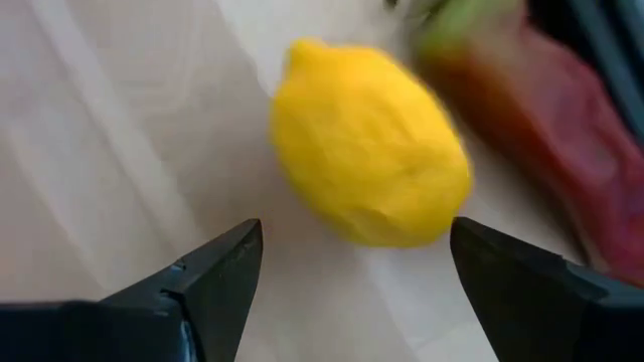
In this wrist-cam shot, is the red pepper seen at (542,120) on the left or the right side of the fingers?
Should be right.
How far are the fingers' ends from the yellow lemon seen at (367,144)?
I'd put it at 4.1 centimetres.
